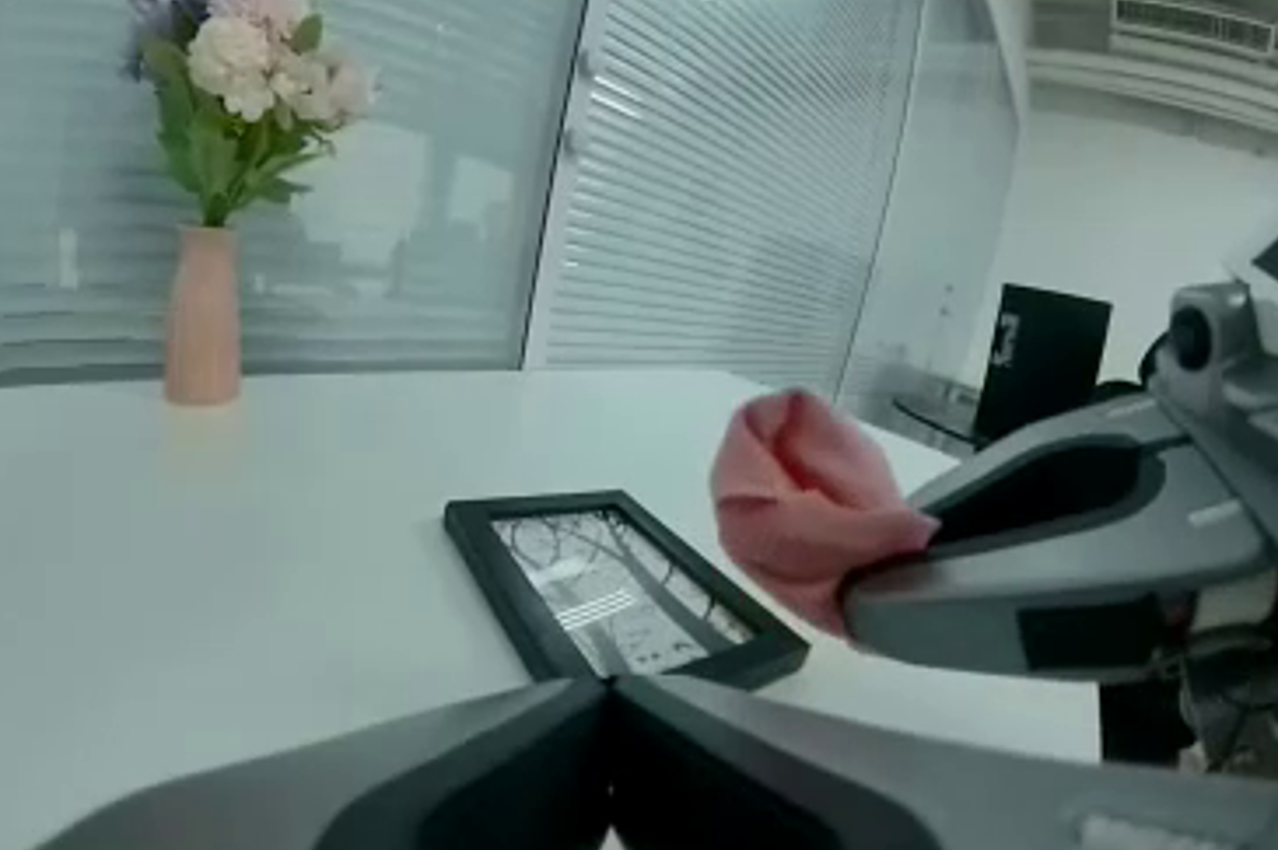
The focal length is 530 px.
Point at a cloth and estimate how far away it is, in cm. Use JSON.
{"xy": [796, 498], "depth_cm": 13.0}
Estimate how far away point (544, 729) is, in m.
0.082
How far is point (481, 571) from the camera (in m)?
0.223
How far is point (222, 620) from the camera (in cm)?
16.7
